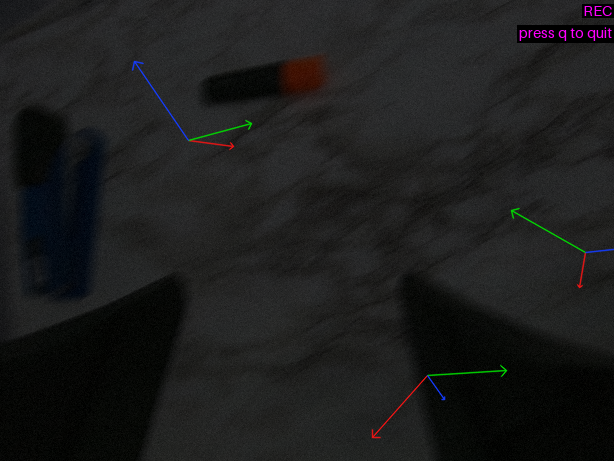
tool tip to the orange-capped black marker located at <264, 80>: 22cm.
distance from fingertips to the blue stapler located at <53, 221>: 23cm.
